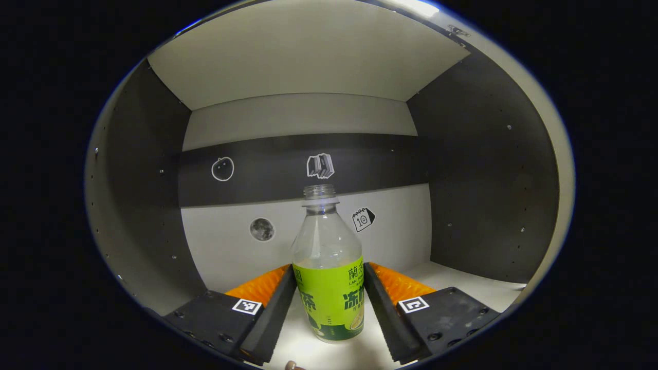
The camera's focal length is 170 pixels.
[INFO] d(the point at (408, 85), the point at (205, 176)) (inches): 18
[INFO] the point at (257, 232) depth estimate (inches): 9
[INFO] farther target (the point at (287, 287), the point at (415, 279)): point at (415, 279)
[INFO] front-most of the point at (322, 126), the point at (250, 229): point at (250, 229)
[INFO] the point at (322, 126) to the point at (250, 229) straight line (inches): 9
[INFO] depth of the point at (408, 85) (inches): 10
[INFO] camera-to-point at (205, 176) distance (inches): 9
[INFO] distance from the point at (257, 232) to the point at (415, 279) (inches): 12
